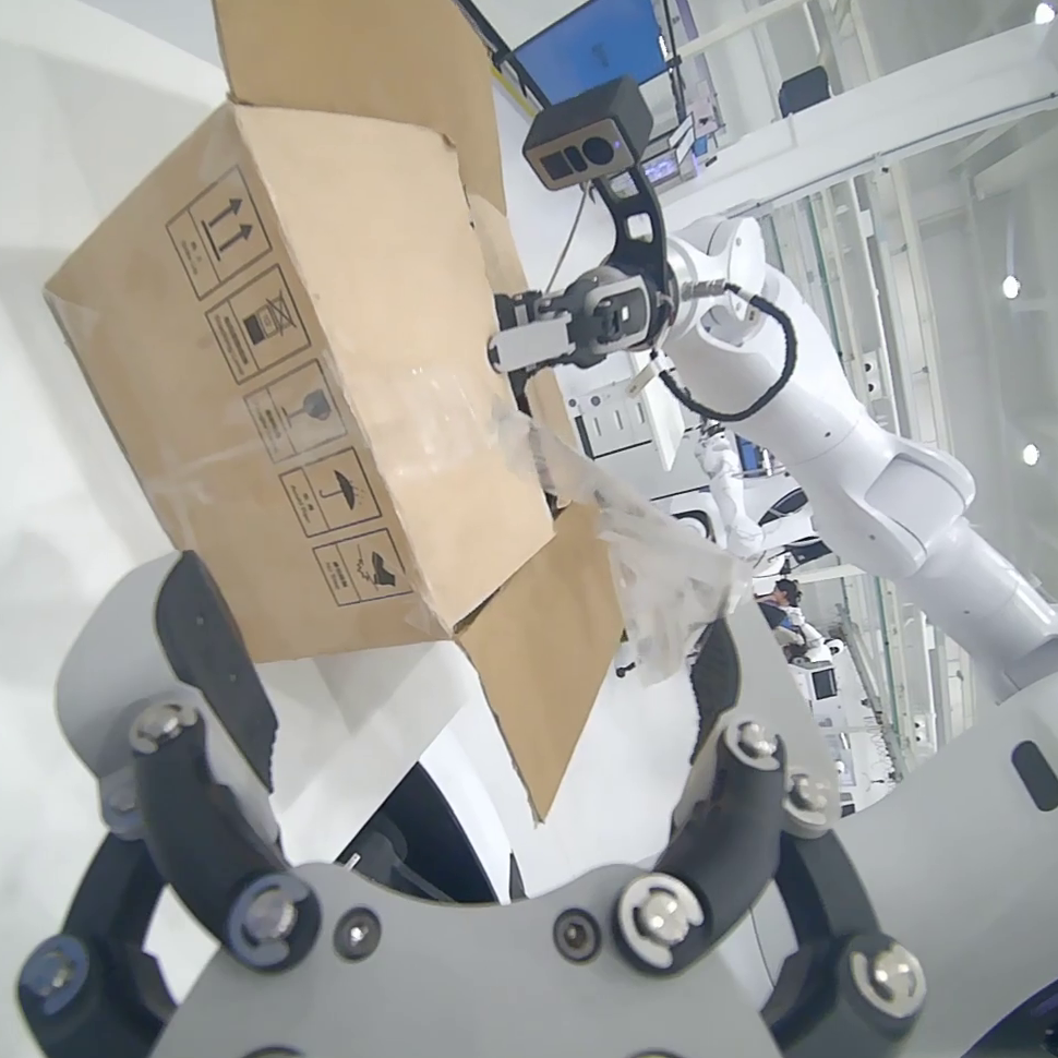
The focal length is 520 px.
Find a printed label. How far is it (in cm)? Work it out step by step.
Location: (220, 237)
Edges: (200, 194), (237, 273)
Apparent size = sqrt((237 - 200)^2 + (273 - 194)^2) = 87 px
Physical size: about 3.4 cm
Distance = focal length * physical size / apparent size = 520 * 3.4 / 87 = 20.3 cm
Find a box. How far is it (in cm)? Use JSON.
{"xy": [278, 321], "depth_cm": 21.5}
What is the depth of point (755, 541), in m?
1.81
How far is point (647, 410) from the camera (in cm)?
167.2
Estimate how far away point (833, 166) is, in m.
4.42
